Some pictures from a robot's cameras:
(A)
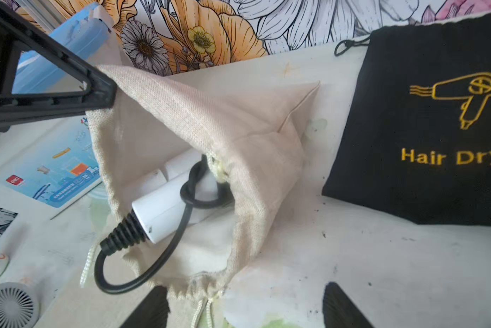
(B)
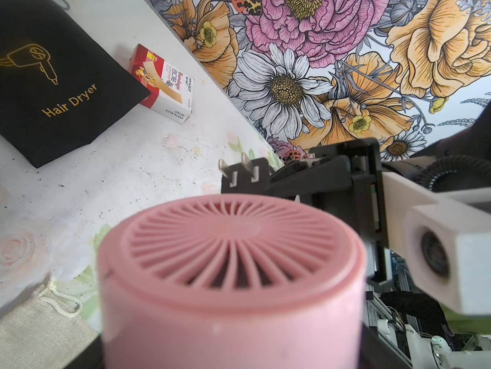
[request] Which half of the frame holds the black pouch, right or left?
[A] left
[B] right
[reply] [A]
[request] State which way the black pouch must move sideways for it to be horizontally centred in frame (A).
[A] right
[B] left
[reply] [B]
